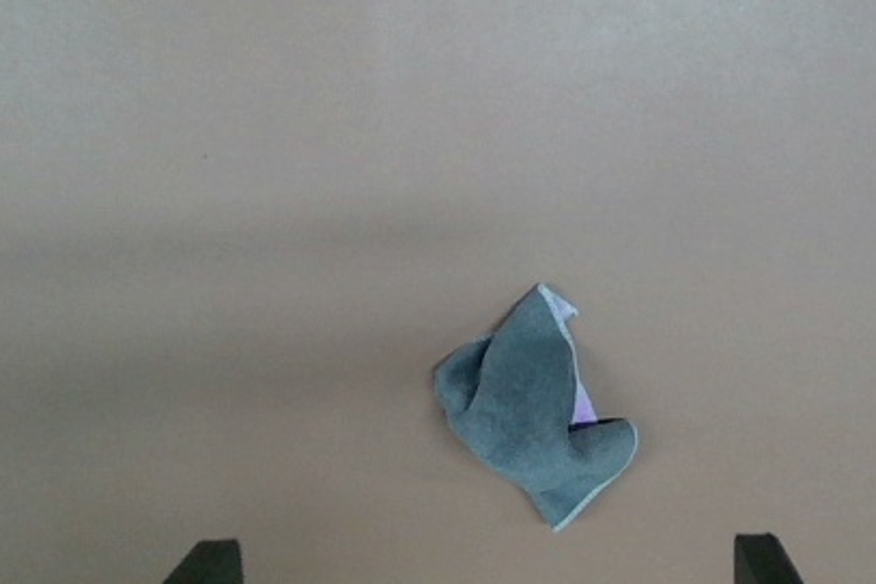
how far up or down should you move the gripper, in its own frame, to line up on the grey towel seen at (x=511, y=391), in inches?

4 inches down

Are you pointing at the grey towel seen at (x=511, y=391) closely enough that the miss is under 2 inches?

no

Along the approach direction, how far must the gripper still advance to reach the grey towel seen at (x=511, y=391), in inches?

17 inches

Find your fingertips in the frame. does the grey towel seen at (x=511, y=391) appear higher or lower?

higher

